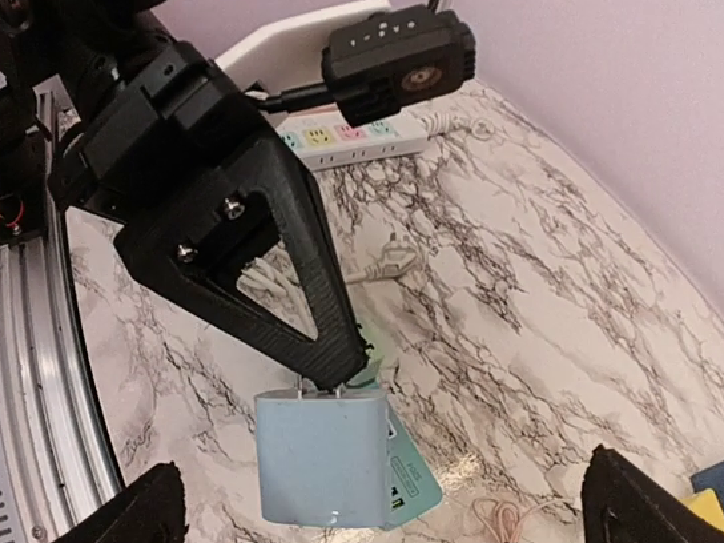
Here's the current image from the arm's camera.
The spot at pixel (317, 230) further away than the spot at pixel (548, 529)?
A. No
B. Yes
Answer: A
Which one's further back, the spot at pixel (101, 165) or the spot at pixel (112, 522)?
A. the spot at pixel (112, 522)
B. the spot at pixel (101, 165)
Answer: B
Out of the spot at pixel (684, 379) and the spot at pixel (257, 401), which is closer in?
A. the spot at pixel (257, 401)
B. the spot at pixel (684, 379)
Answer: A
